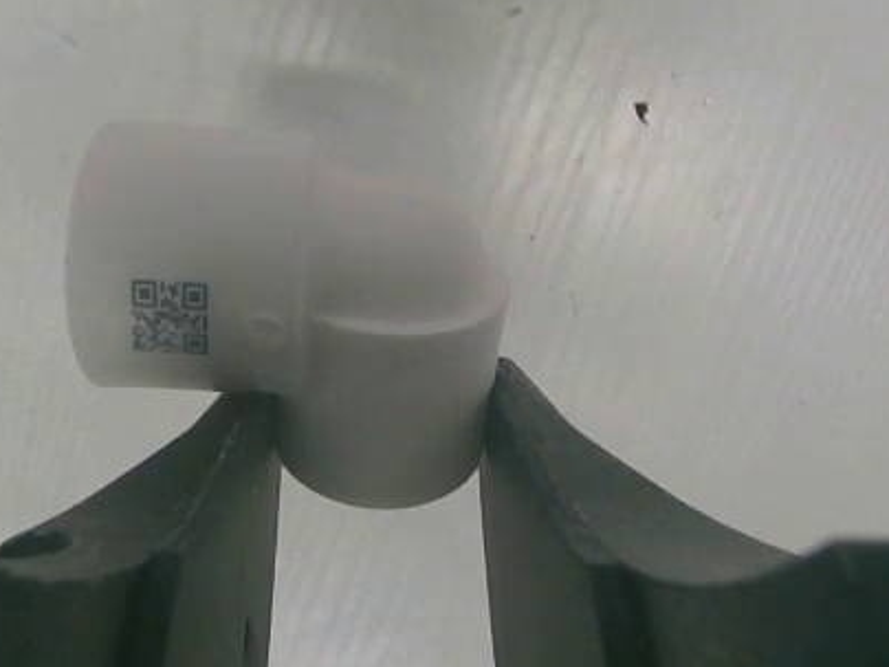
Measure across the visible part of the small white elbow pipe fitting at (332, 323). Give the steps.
Physical size ≈ 6.2 cm
Edge pixels: (68, 211), (487, 389)
Size in pixels = √((487 − 68)² + (389 − 211)²) = 455 px
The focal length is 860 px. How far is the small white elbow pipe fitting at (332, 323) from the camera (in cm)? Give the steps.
Distance from the camera = focal length × physical size / size in pixels = 860 × 6.2 / 455 = 11.7 cm
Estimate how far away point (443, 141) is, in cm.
19.7
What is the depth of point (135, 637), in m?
0.056
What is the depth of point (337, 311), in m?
0.111
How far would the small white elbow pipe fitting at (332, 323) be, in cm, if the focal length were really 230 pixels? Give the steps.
Distance from the camera = focal length × physical size / size in pixels = 230 × 6.2 / 455 = 3.1 cm
